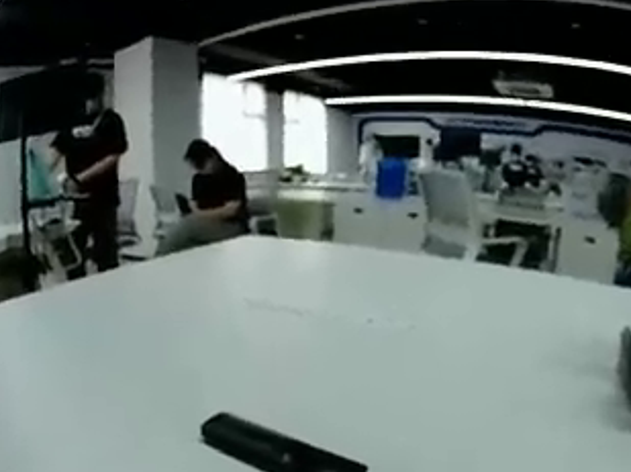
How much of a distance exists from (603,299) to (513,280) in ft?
0.715

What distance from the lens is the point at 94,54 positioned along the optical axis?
364.4 cm

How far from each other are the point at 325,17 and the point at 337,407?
401.6 centimetres

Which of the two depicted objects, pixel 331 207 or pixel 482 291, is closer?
pixel 482 291

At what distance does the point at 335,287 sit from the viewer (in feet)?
2.693

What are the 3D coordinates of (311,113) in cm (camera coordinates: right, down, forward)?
(-3.5, -159.1, 543.5)

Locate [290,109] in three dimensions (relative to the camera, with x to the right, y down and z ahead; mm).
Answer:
(-285, -1598, 5258)

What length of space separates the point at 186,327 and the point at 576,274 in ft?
7.894

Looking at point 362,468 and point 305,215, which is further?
point 305,215

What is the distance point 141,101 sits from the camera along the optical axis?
140.02 inches

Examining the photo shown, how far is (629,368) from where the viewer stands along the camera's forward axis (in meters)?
0.352

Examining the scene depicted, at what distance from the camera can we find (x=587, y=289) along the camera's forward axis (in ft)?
2.819

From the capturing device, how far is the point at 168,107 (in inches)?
144.17

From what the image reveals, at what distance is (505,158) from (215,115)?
345.1cm

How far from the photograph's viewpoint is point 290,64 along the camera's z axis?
191.53 inches

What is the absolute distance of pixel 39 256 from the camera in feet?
6.475

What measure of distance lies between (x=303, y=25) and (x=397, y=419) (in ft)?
13.816

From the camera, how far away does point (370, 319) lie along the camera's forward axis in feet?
2.121

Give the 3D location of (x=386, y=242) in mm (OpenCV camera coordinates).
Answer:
(459, 34, 2755)

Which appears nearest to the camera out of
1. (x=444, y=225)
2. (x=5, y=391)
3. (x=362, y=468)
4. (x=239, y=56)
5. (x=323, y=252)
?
(x=362, y=468)

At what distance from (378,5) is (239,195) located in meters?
2.111

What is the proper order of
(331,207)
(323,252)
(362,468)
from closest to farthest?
1. (362,468)
2. (323,252)
3. (331,207)

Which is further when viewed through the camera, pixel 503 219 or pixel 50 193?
pixel 503 219
